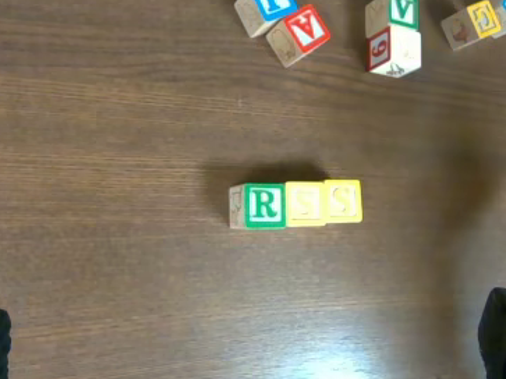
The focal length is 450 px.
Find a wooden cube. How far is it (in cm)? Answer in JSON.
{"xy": [300, 34], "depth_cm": 33.4}
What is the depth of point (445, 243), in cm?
38.9
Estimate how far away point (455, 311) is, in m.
0.383
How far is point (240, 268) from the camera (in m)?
0.324
